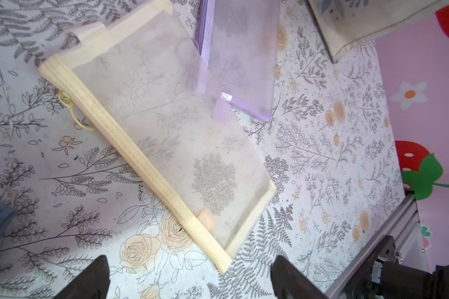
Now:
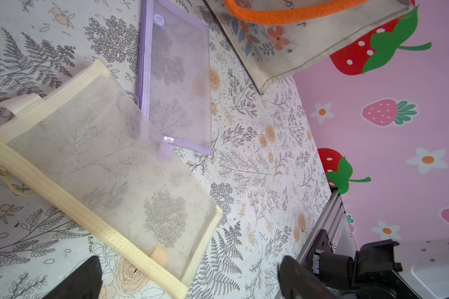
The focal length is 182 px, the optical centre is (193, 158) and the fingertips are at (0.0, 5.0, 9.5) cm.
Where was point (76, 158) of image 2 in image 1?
[132, 102]
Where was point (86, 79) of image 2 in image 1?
[148, 13]
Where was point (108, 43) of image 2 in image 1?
out of view
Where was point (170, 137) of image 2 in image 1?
[228, 94]
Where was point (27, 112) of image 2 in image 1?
[91, 40]
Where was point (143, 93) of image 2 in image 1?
[203, 41]
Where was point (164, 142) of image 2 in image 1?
[221, 99]
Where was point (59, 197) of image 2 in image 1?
[118, 137]
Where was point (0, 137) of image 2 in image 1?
[66, 62]
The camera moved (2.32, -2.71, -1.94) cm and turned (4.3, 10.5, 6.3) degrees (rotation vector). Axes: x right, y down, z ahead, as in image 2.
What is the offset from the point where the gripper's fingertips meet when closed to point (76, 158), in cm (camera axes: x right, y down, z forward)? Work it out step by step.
Match in image 1: (132, 102)
Lens distortion: small, but non-square pixels can throw off triangulation
Estimated depth ≈ 17.2 cm
Right of the camera = (x - centre x) × depth / focal length = (76 - 193) × 17.2 / 182 = -11.1 cm
Down from the camera = (y - centre y) × depth / focal length = (158 - 158) × 17.2 / 182 = 0.0 cm
From the fingertips = (right, down, depth) - fingertips = (-11.1, 0.0, 17.2) - (0.0, 5.0, 9.5) = (-11.1, -5.0, 7.7) cm
Is that point where the fingertips would close? no
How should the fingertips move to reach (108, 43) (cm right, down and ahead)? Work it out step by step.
Match in image 1: out of view, so can't triangulate
Estimated depth ≈ 21.3 cm
Right of the camera ≈ -9.9 cm
Down from the camera ≈ -12.7 cm
From the fingertips = (right, down, depth) - fingertips = (-9.9, -12.7, 21.3) - (0.0, 5.0, 9.5) = (-9.9, -17.7, 11.8) cm
Is that point where the fingertips would close? no
